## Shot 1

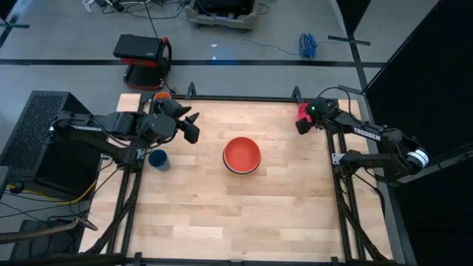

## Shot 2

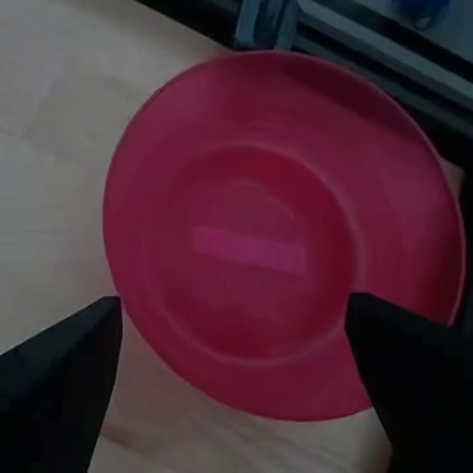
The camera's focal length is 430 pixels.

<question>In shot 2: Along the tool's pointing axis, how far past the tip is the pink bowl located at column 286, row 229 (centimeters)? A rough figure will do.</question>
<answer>7</answer>
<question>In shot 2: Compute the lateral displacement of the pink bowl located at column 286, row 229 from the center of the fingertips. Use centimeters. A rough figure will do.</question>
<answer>3 to the right</answer>
